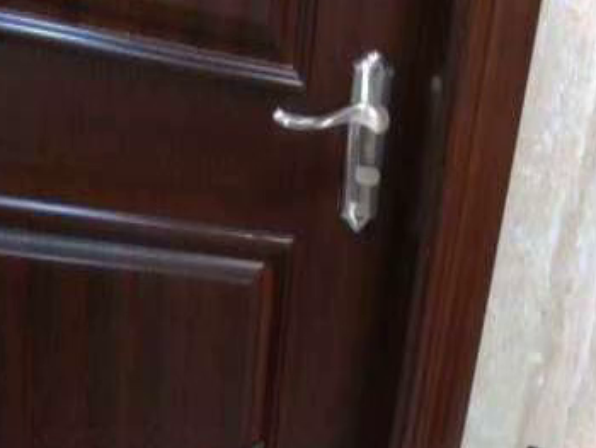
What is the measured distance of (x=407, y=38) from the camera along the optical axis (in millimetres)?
649

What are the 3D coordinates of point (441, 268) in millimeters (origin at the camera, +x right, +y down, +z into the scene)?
(152, 35, 571)

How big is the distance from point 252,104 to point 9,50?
0.256 metres

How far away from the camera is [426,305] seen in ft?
1.918

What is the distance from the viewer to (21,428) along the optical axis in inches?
28.83

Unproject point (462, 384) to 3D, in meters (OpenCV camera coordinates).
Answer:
(0.180, 0.131, 0.586)

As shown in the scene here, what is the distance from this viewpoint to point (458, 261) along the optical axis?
0.566 meters

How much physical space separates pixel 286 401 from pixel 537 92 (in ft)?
1.375

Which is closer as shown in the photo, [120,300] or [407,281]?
[407,281]

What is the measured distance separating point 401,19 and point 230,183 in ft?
0.798

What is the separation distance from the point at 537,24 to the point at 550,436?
374 mm

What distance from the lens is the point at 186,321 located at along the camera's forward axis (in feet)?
2.322

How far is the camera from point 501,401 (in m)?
0.642

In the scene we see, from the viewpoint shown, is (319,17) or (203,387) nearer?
(319,17)

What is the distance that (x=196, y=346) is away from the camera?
716 millimetres

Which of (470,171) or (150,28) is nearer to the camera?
(470,171)

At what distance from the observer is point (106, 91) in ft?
2.143

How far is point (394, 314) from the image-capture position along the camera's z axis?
66.1 centimetres

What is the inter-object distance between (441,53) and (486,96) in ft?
0.225

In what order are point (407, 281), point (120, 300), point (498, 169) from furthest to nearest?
point (120, 300), point (407, 281), point (498, 169)

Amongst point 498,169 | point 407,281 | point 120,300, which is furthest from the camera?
point 120,300

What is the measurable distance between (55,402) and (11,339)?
0.253 feet

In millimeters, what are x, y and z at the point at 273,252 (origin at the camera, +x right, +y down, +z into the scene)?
(-27, 28, 694)
